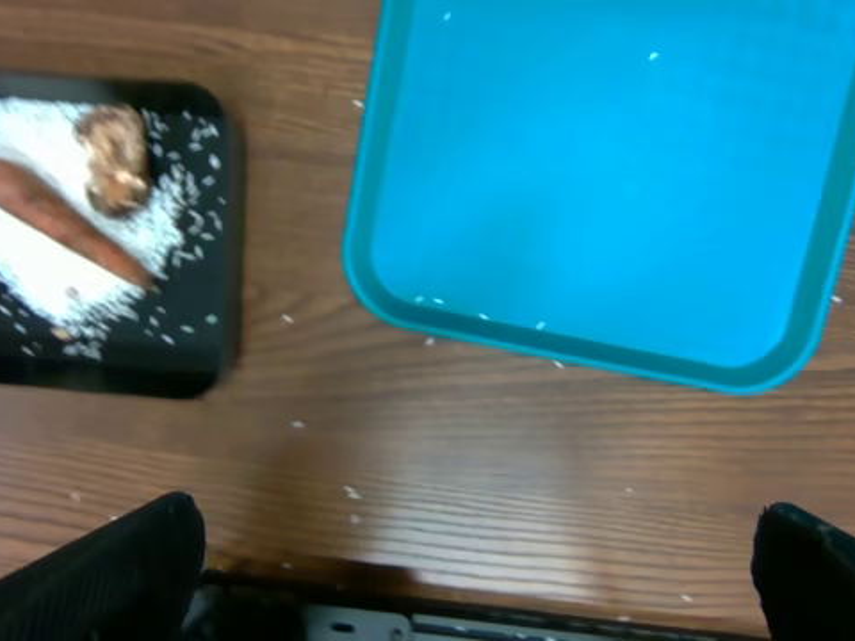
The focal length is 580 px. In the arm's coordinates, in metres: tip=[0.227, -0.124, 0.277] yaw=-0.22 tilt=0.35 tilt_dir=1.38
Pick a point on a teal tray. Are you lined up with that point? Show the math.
Teal tray: at (611, 162)
Spot straight below the gripper: (482, 331)
Offset right in the image ≈ 0.080 m
Offset up in the image ≈ 0.107 m
Image right, in the arm's axes = (cos(yaw), sin(yaw)) = (cos(-0.22), sin(-0.22)) = (0.976, -0.218)
Image up, in the arm's axes = (-sin(yaw), cos(yaw)) = (0.218, 0.976)
Move = offset right × image right + offset up × image up = 0.080 × (0.976, -0.218) + 0.107 × (0.218, 0.976) = (0.101, 0.087) m
New position = tip + move = (0.227, -0.124) + (0.101, 0.087) = (0.328, -0.037) m
Length of the move = √(0.101² + 0.087²) = 0.133 m
Lined up (within 0.02 m)? 0.133 ≥ 0.02, so no
